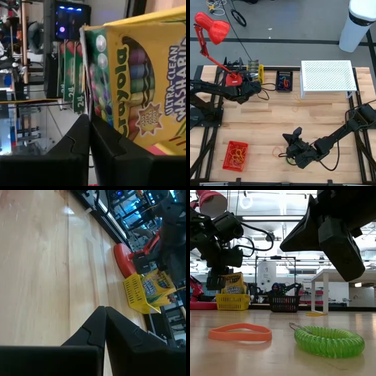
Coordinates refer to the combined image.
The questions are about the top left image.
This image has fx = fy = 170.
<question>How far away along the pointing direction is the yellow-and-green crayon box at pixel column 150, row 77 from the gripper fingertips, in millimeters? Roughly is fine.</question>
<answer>14 millimeters.</answer>
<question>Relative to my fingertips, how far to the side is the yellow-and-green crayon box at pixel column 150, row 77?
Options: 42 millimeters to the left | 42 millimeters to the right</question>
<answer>42 millimeters to the right</answer>
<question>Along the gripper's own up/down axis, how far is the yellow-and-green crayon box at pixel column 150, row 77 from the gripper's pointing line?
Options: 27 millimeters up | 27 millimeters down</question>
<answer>27 millimeters up</answer>
